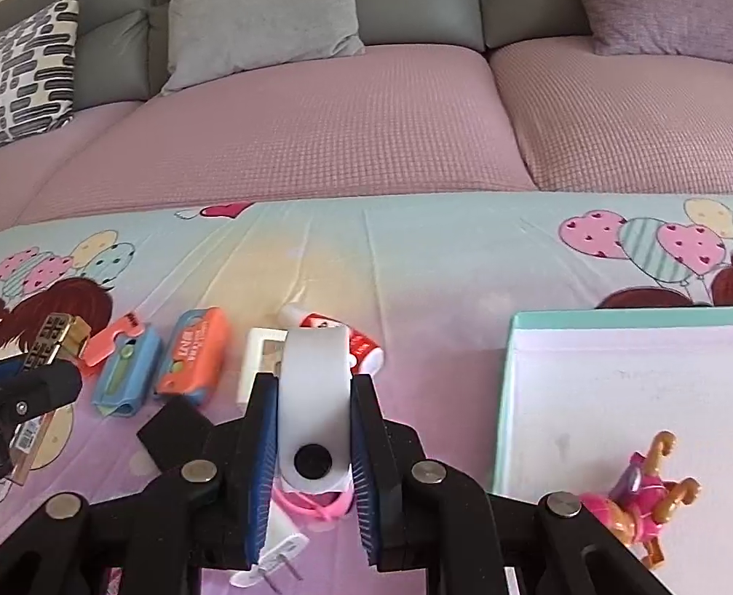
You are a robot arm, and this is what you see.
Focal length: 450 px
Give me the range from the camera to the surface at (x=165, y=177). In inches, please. Depth: 19.7 in.
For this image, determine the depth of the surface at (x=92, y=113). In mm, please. The camera is 879 mm from the surface at (x=92, y=113).
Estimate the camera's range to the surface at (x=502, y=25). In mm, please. Its depth is about 741 mm.
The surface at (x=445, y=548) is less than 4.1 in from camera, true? Yes.
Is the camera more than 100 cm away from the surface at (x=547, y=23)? No.
